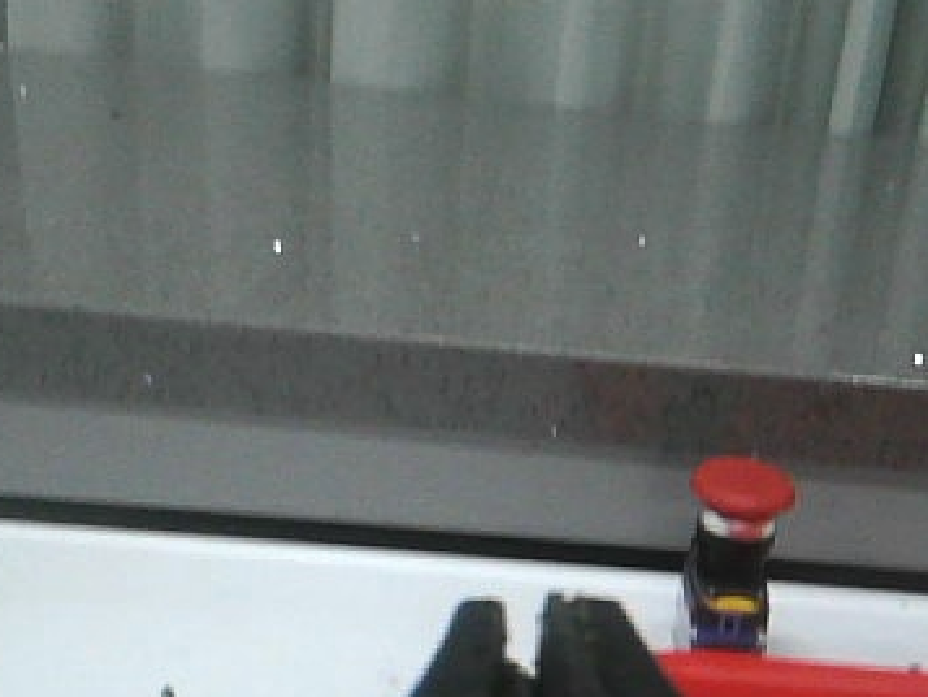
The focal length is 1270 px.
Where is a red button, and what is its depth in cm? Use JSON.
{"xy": [739, 544], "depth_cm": 46.8}
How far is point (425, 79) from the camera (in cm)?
115.2
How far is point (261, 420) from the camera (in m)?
0.543
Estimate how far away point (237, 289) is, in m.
0.565
